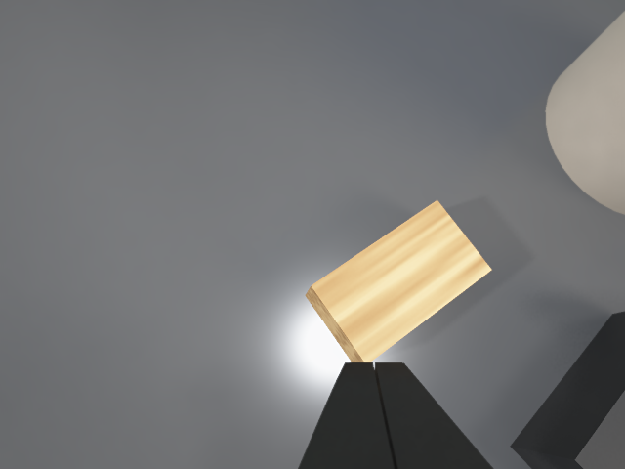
Compute the norm of the vector from the block at <396, 283> to the spot at <366, 269>. Answer in cm. Tell me briefly.
Measured point to point, the block at <396, 283> and the spot at <366, 269> are 1.2 cm apart.
Depth to the spot at <437, 240>, please. Answer in cm. Tell me briefly.
The camera is separated from the spot at <437, 240> by 17.8 cm.
Could you estimate how far the block at <396, 283> is from the camera in cm? Tell me briefly.
The block at <396, 283> has a depth from the camera of 17.1 cm.
